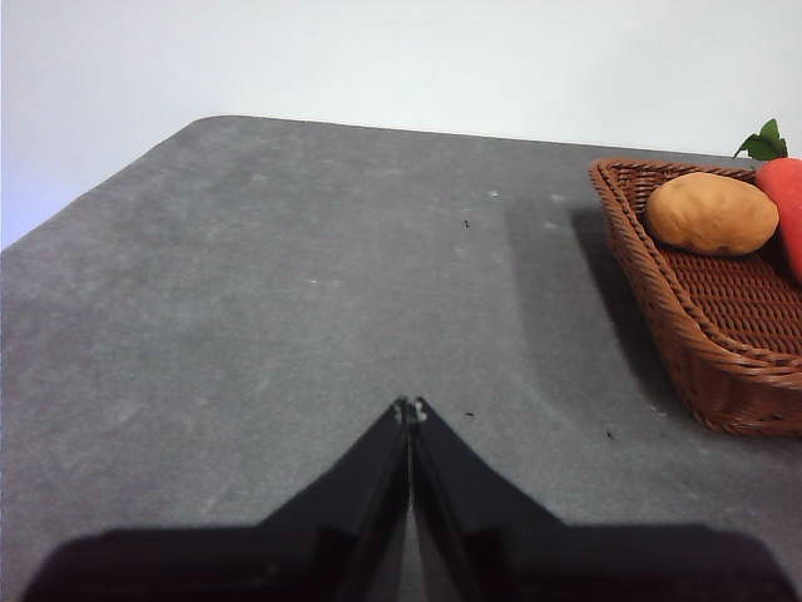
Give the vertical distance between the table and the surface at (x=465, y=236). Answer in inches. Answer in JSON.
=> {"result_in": 0.0}
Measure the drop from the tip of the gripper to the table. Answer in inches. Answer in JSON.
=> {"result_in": 4.5}
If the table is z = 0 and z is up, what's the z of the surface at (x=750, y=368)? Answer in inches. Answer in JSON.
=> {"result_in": 2.4}
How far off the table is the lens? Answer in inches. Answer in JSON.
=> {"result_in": 8.2}
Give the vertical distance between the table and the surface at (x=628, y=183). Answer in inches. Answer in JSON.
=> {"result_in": 1.8}
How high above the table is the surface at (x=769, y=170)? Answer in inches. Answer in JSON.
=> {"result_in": 2.8}
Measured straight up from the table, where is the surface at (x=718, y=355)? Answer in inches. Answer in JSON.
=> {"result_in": 2.4}
